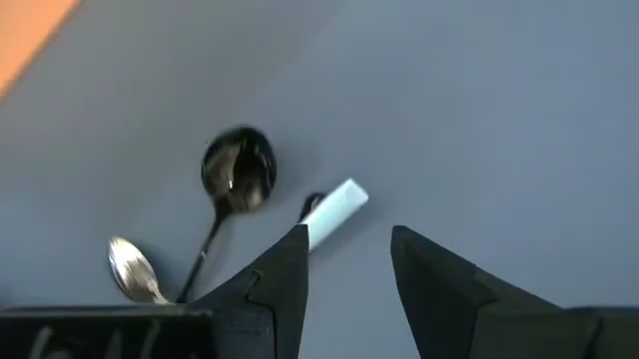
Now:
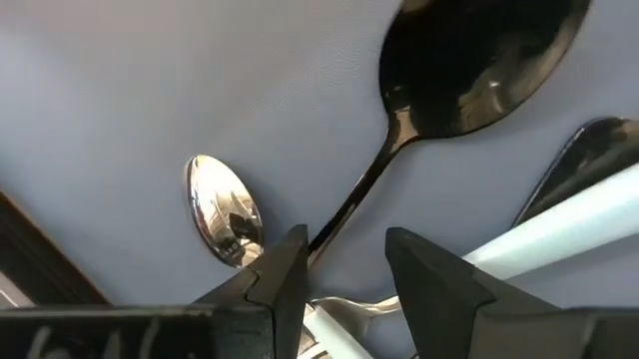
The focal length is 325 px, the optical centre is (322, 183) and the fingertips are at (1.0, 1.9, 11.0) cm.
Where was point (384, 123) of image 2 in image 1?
[213, 208]
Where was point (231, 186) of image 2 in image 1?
[136, 254]
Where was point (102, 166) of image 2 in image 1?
[41, 247]
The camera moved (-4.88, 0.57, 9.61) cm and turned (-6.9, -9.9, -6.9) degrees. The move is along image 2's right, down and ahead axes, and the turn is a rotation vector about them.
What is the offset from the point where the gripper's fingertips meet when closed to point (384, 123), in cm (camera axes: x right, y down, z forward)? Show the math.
In image 1: (213, 208)
Lens distortion: small
With the camera's turn undone = (213, 208) rotated by (6.9, 9.9, 6.9) degrees = (273, 159)
Parallax in x = 273 - 384 = -111 px
Pixels from centre = 273 - 322 = -49 px
Depth = (focal length × move right - pixels from centre × move ahead) / parallax = (325 × (-4.88) - (-49) × 9.61) / (-111) = (-1586 - (-470.89)) / (-111) = -1115.11 / (-111) = 10.0 cm
Right of the camera = (x - centre x) × depth / focal length = (384 - 322) × 10.0 / 325 = 1.9 cm
Down from the camera = (y - centre y) × depth / focal length = (123 - 183) × 10.0 / 325 = -1.8 cm
Offset = (right, down, depth) - fingertips = (1.9, -1.8, 10.0) - (1.0, 1.9, 11.0) = (0.9, -3.7, -1.0) cm
Between the fingers? no
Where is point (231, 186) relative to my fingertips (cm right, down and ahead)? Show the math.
In image 1: (136, 254)
Lens distortion: small, but the point shifts too little to triangulate reliably
Depth ≈ 11.7 cm
Right of the camera = (x - centre x) × depth / focal length = (231 - 322) × 11.7 / 325 = -3.3 cm
Down from the camera = (y - centre y) × depth / focal length = (186 - 183) × 11.7 / 325 = 0.1 cm
Offset = (right, down, depth) - fingertips = (-3.3, 0.1, 11.7) - (1.0, 1.9, 11.0) = (-4.3, -1.8, 0.7) cm
Between the fingers? maybe
